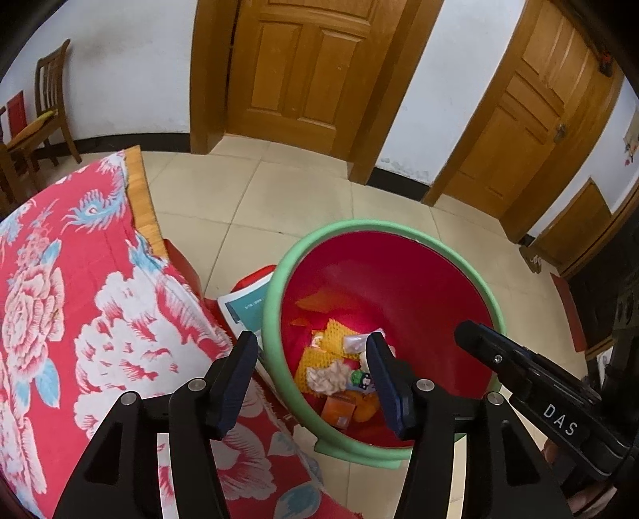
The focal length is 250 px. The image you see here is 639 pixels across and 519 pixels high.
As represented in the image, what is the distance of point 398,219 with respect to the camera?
1163mm

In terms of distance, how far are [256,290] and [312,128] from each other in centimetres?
113.6

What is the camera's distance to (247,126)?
1237 millimetres

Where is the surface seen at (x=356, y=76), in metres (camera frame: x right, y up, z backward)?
(0.212, 0.994, -0.940)

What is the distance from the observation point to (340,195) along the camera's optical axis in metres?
1.159

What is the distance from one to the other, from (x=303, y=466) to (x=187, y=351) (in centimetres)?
10.2

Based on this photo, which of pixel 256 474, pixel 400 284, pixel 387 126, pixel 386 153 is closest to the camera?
pixel 256 474

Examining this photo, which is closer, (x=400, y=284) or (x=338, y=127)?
(x=400, y=284)

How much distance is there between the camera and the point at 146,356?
0.125 m

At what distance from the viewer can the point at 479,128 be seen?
86.3 centimetres

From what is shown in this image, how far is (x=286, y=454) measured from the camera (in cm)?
11.7

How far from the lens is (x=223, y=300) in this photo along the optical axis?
1.494 feet

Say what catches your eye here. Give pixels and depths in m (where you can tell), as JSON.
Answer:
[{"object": "red floral cloth", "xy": [59, 298]}, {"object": "orange packet", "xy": [338, 411], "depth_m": 0.322}, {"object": "white-blue paper", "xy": [243, 303], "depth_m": 0.462}, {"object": "crumpled tissue", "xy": [330, 378], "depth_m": 0.364}]

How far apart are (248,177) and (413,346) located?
1.049 metres

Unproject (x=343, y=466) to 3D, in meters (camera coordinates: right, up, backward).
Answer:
(0.081, -0.537, -0.528)

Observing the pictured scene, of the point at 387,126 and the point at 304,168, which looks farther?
the point at 304,168

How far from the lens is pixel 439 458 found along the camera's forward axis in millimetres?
44

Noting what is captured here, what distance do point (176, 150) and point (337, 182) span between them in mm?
928
